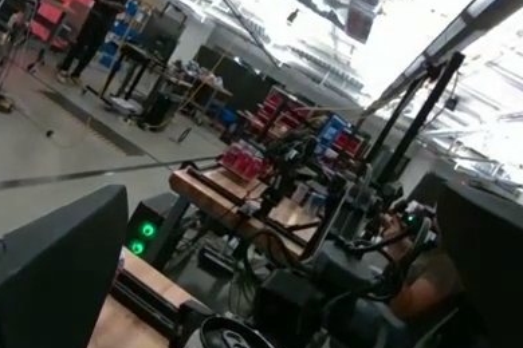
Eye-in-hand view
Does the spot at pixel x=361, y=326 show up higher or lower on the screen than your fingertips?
lower
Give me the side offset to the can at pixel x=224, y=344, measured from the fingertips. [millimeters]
23 left
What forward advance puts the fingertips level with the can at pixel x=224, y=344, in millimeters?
96
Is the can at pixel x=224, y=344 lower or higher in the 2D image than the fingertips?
lower
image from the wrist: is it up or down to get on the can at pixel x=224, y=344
down
